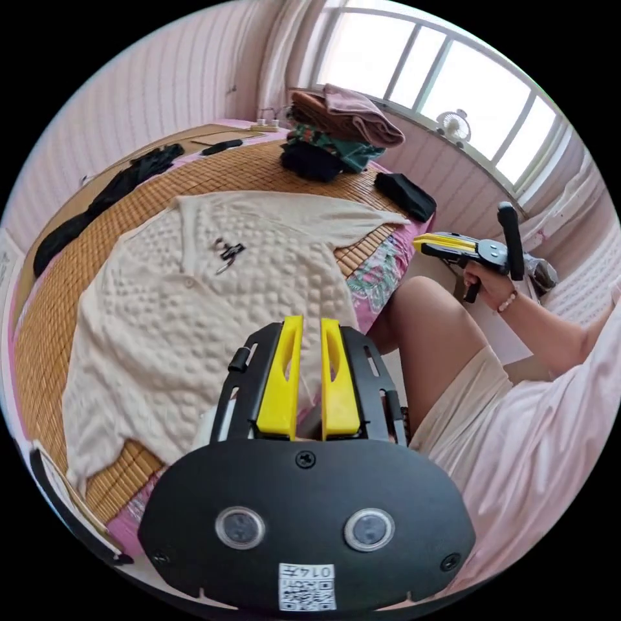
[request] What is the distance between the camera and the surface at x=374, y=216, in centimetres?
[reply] 62.6 centimetres
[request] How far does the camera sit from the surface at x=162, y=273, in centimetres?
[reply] 35.5 centimetres
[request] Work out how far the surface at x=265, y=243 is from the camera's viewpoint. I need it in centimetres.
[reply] 43.7 centimetres
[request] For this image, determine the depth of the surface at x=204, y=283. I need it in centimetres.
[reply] 35.7 centimetres
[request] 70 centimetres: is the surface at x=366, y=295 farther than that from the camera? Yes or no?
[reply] no
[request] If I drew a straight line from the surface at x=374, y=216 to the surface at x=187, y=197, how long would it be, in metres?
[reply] 0.695 metres
